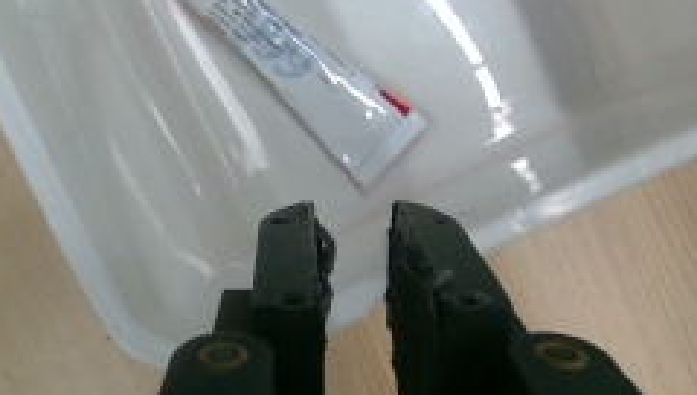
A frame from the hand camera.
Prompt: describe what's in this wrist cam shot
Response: A black two-finger gripper is open over a translucent plastic bin holding a white tube with a red mark, all on a light wood-look surface.

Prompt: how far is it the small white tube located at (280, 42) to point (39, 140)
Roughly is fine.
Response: About 13 cm.

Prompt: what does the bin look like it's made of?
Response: It looks like translucent, whitish plastic.

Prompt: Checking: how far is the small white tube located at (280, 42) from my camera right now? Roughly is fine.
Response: About 25 cm.

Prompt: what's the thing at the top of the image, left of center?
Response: It's a white squeeze tube with grey print and a bit of red near its flat end.

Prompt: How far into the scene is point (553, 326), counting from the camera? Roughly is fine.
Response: About 26 cm.

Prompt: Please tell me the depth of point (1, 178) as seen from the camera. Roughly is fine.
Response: About 26 cm.

